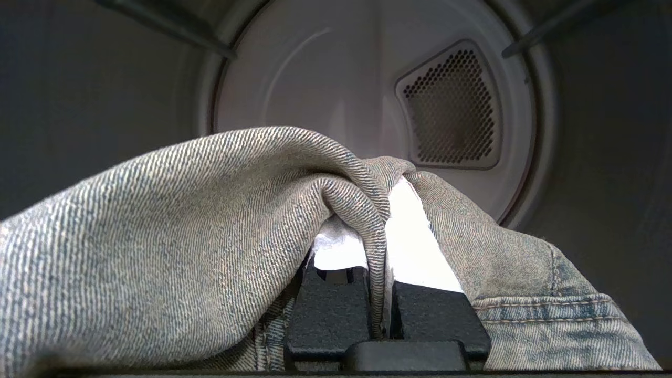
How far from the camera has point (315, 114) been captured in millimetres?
660

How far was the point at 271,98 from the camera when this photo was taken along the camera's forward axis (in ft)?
2.114

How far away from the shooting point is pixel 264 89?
0.636 meters

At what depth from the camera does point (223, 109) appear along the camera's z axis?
614mm

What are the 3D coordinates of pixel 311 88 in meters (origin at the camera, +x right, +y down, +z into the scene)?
(-0.052, -0.193, 0.650)

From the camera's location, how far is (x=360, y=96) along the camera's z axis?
0.658 meters

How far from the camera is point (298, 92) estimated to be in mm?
649

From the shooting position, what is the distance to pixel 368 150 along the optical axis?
663 millimetres

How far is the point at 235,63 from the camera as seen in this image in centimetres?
59.9

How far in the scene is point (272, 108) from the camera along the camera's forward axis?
649mm
